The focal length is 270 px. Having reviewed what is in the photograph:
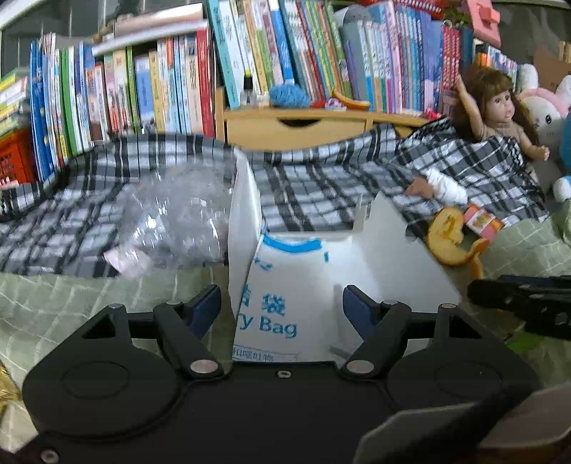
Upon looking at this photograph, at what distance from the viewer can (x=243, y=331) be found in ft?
0.462

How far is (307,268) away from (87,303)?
168mm

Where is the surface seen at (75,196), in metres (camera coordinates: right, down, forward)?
(-0.323, -0.045, 0.321)

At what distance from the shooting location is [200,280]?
0.622ft

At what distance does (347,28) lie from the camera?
36.3 centimetres

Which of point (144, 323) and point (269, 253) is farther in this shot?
point (269, 253)

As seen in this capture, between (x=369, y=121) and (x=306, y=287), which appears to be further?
(x=369, y=121)

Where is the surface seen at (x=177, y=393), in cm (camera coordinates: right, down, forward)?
(-2.4, 3.8, 4.9)

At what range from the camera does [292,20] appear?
36.5cm

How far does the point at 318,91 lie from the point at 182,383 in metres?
0.486

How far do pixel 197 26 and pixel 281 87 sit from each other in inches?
6.57

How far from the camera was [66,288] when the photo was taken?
0.529 feet

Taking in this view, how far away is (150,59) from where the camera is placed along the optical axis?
336 mm

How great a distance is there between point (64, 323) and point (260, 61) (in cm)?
45.0

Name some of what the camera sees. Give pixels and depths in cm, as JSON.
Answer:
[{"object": "green checked bedspread", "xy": [71, 306], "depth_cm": 14.5}, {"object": "white paper bag", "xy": [303, 285], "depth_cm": 17.9}]

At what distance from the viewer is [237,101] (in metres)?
0.404

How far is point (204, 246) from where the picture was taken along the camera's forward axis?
0.207 metres

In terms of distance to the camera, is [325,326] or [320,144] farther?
[320,144]
